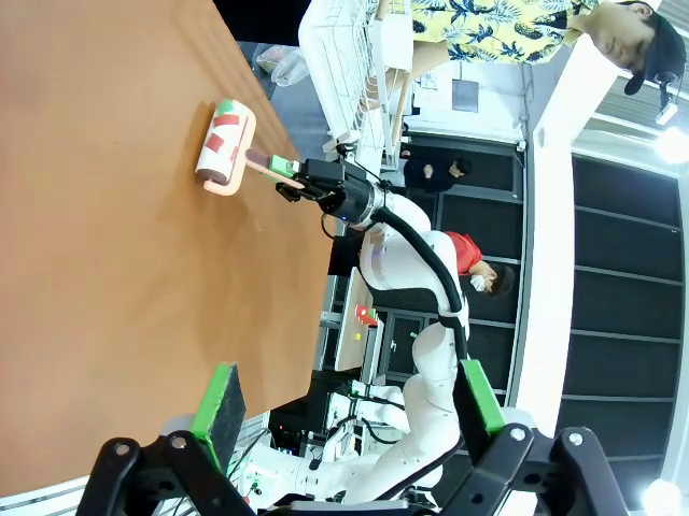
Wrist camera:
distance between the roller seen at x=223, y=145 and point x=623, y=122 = 431.2 cm
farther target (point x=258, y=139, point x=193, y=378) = Point x=258, y=139
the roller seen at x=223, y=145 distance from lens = 47.1 cm
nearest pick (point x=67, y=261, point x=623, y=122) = Point x=67, y=261
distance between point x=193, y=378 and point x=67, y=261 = 29.6 cm
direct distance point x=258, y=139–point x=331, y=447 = 201.0 cm
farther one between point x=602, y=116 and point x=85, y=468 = Point x=602, y=116
